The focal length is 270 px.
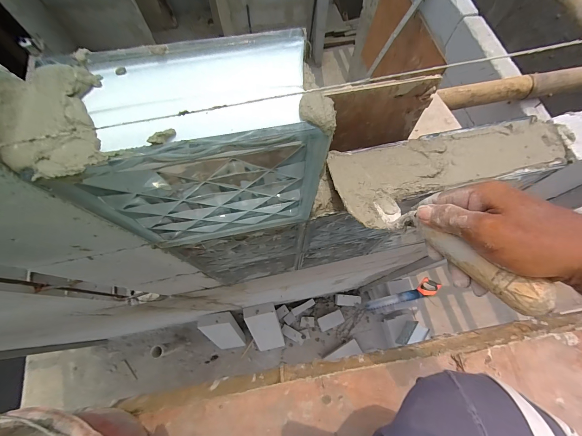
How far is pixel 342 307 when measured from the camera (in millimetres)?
2380

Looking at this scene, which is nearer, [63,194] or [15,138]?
[15,138]

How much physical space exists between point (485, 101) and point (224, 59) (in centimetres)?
101.9

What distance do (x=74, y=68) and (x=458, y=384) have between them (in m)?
0.315

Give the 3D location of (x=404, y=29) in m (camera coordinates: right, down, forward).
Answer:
(0.618, -1.028, 1.460)

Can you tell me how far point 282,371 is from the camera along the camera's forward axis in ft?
1.627

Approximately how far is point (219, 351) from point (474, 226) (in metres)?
2.515

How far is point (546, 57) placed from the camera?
5.688 ft

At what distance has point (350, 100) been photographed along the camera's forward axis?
342mm

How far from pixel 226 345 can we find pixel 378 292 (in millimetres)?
1296

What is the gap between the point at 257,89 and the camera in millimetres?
190

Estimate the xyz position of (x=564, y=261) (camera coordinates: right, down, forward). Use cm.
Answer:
(17.7, 2.8, 17.3)

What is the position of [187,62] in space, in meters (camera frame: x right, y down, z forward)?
(-0.073, -0.109, 0.187)

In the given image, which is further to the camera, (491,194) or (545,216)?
(491,194)

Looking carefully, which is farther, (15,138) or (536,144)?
(536,144)

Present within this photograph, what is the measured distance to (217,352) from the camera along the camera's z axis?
2.327 metres

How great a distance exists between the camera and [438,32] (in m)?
1.273

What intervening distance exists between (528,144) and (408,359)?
388 millimetres

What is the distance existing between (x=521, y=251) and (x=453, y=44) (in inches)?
56.47

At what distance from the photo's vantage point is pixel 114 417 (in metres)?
0.426

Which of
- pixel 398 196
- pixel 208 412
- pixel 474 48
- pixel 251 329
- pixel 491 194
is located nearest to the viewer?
pixel 491 194

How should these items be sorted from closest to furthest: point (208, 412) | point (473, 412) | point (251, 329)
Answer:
1. point (473, 412)
2. point (208, 412)
3. point (251, 329)

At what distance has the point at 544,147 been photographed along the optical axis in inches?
15.03
